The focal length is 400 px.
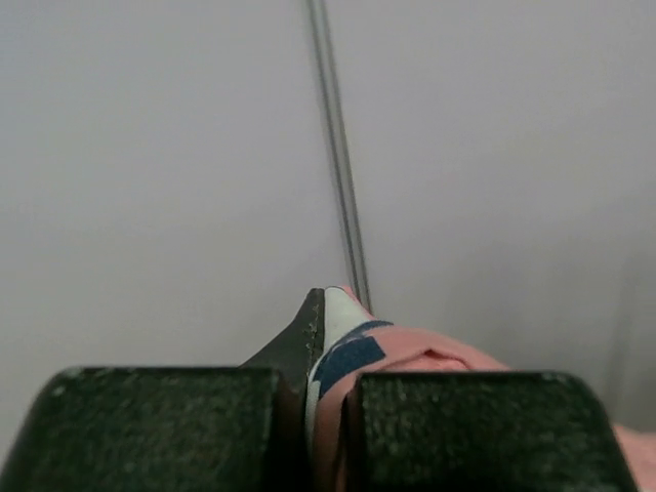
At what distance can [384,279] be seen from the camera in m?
0.833

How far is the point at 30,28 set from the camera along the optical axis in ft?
1.592

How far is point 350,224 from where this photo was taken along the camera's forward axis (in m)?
0.785

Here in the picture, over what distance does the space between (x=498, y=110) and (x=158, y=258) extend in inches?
22.06

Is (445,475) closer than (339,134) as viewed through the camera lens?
Yes

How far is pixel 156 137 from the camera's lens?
56.3cm

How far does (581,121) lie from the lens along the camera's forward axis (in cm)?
56.1

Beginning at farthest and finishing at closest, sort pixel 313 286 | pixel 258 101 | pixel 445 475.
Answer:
1. pixel 313 286
2. pixel 258 101
3. pixel 445 475

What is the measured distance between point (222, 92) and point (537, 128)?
1.540 feet

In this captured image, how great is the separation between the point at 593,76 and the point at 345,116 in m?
0.368

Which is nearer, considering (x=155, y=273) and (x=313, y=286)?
(x=155, y=273)

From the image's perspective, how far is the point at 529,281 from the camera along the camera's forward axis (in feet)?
2.320

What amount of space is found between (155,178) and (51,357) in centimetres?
30.8

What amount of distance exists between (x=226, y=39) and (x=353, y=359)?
2.004 feet

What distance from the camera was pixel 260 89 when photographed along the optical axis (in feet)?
2.013

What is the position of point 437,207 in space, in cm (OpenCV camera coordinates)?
(19.4, -6.8, 71.3)

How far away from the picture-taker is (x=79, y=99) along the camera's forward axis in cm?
51.9

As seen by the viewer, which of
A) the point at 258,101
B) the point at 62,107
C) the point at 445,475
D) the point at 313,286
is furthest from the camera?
the point at 313,286

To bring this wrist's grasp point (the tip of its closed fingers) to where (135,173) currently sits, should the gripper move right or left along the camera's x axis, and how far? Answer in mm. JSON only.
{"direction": "left", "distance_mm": 270}

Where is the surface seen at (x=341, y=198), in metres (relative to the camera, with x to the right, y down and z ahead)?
(0.025, -0.090, 0.756)

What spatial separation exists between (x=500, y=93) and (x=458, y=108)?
0.206ft

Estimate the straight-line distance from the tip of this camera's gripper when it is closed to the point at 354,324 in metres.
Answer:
0.046

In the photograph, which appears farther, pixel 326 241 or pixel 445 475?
pixel 326 241

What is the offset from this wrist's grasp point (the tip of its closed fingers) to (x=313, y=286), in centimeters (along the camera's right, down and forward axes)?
(-2.7, 5.8, 59.9)

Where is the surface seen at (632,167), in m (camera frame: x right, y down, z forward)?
(0.434, -0.111, 0.562)

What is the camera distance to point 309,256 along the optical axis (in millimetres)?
721

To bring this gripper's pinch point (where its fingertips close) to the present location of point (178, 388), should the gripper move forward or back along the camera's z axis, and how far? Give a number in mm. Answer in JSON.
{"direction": "back", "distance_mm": 116}
